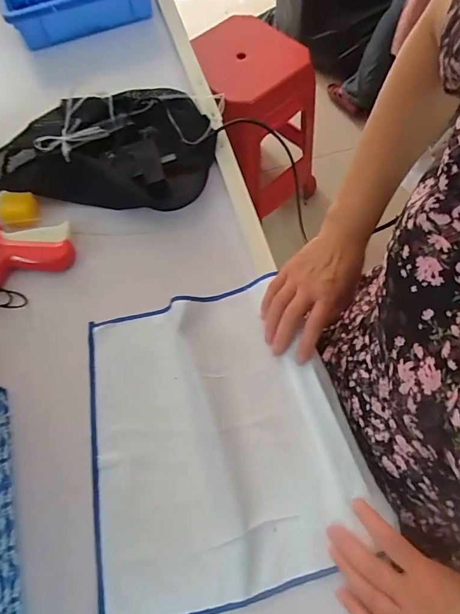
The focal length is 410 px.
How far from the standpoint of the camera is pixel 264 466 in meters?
0.40

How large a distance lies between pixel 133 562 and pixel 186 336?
21.4 cm

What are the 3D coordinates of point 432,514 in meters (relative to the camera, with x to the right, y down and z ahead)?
(0.183, 0.187, 0.361)

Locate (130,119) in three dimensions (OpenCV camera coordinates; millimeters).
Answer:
(-128, -242, 532)

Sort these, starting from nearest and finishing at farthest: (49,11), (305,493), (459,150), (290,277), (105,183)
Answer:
1. (459,150)
2. (305,493)
3. (290,277)
4. (105,183)
5. (49,11)

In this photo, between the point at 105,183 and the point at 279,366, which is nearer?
the point at 279,366

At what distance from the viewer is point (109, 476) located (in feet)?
1.31

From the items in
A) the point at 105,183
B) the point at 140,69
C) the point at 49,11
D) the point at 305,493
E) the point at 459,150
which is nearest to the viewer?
the point at 459,150

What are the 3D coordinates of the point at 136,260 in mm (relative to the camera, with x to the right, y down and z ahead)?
(-119, -59, 524)

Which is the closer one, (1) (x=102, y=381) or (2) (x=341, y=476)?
(2) (x=341, y=476)

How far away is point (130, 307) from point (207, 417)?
0.18 metres

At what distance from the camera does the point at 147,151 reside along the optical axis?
523mm

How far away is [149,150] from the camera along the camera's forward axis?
528mm

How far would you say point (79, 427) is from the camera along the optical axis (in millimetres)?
501

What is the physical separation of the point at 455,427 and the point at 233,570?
0.25 m

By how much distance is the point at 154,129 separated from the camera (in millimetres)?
581

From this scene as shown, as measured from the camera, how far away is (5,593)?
0.35 metres

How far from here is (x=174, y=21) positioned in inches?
28.54

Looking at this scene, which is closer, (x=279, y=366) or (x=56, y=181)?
(x=279, y=366)

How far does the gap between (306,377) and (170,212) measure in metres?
0.27

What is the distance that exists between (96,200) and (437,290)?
17.25 inches

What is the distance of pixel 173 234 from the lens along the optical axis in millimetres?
527

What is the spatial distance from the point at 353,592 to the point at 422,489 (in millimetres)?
105
